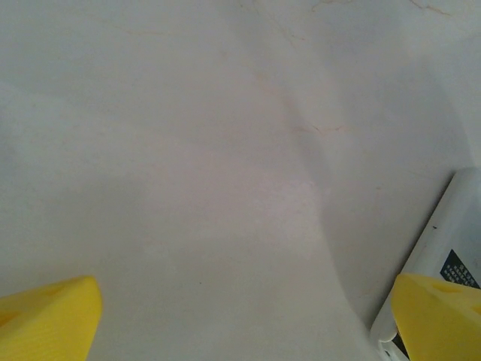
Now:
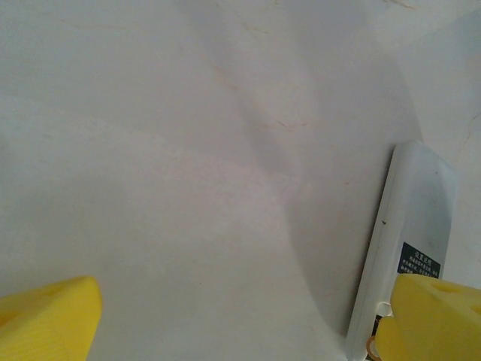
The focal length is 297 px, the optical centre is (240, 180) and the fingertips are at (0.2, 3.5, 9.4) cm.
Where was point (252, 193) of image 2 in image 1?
[279, 196]
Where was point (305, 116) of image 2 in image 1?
[339, 120]
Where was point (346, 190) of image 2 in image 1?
[382, 196]
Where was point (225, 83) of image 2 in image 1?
[262, 87]
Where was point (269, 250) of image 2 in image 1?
[299, 250]
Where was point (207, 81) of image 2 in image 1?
[245, 85]
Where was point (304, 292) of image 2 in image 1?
[336, 291]
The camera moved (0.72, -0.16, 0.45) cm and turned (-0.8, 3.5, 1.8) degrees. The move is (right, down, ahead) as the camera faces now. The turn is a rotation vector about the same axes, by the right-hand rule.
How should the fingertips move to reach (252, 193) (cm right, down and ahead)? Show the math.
Same point in image 1: (279, 196)
Lens distortion: small
Without the rotation = (279, 196) rotated by (0.8, -3.5, -1.8) degrees = (261, 191)
Shift in x = 261 - 252 = 9 px, too small to triangulate
Depth by eye ≈ 13.7 cm
Right of the camera = (x - centre x) × depth / focal length = (252 - 240) × 13.7 / 297 = 0.6 cm
Down from the camera = (y - centre y) × depth / focal length = (193 - 180) × 13.7 / 297 = 0.6 cm
Offset = (right, down, depth) - fingertips = (0.6, 0.6, 13.7) - (0.2, 3.5, 9.4) = (0.4, -2.9, 4.3) cm
Is that point where the fingertips would close? no
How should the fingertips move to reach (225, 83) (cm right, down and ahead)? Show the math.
Same point in image 1: (262, 87)
Lens distortion: small
Without the rotation = (262, 87) rotated by (0.8, -3.5, -1.8) degrees = (241, 82)
Shift in x = 241 - 225 = 16 px
Pixels from centre = 241 - 240 = 1 px
Depth = (focal length × move right - pixels from centre × move ahead) / shift = (297 × 0.72 - 1 × 0.45) / 16 = (213.84 - 0.45) / 16 = 213.39 / 16 = 13.3 cm
Right of the camera = (x - centre x) × depth / focal length = (225 - 240) × 13.3 / 297 = -0.7 cm
Down from the camera = (y - centre y) × depth / focal length = (83 - 180) × 13.3 / 297 = -4.3 cm
Offset = (right, down, depth) - fingertips = (-0.7, -4.3, 13.3) - (0.2, 3.5, 9.4) = (-0.9, -7.8, 3.9) cm
Is that point where the fingertips would close? no
